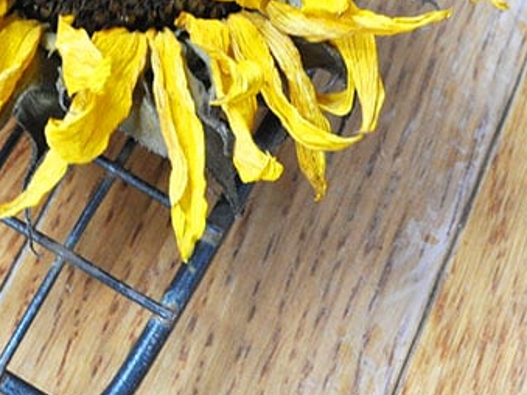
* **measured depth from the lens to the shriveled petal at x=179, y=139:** 31.4 cm
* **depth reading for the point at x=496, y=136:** 36.4 cm
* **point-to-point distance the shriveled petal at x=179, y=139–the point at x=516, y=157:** 7.3 cm
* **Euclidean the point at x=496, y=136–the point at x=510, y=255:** 1.8 cm
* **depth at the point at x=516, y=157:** 36.4 cm
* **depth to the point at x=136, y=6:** 31.9 cm
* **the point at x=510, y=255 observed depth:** 35.8 cm
